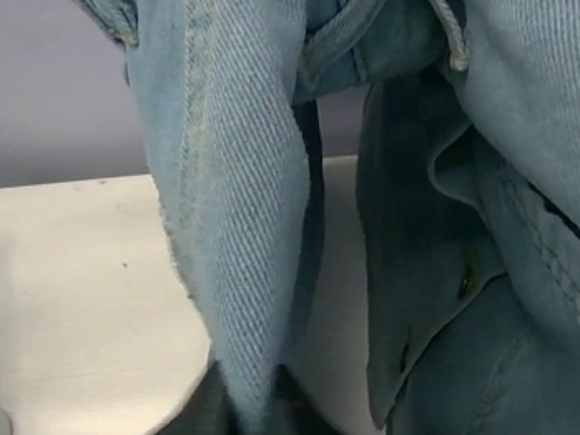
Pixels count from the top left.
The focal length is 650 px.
<question>In this photo, does the spot at pixel [160, 118] lie less than 40cm from the point the shot was taken from?</question>
<answer>Yes</answer>
<question>Are the camera and the spot at pixel [530, 88] more than 8cm apart?</question>
<answer>Yes</answer>
<question>What distance is the spot at pixel [173, 309] from the camera at, in centimetres? Round it.</question>
<answer>That's 52cm.</answer>
<question>how far away is the spot at pixel [45, 311] from the spot at pixel [160, 118]
[centimetres] Round it.</question>
<answer>Around 42cm.</answer>
<question>What's the depth of the spot at pixel [516, 127] in this frame, in centimetres? Round it.</question>
<answer>Depth: 17cm.</answer>
<question>What's the distance from my viewpoint to the spot at pixel [253, 349], in centimetres? Round it.</question>
<answer>The camera is 12cm from the spot at pixel [253, 349].</answer>
<question>Tell me the distance from the camera to the spot at pixel [125, 160]. [centimetres] Round it.</question>
<answer>The camera is 64cm from the spot at pixel [125, 160].</answer>
<question>Compute the depth of the spot at pixel [45, 311] in camera coordinates. [centimetres] Round it.</question>
<answer>The camera is 52cm from the spot at pixel [45, 311].</answer>
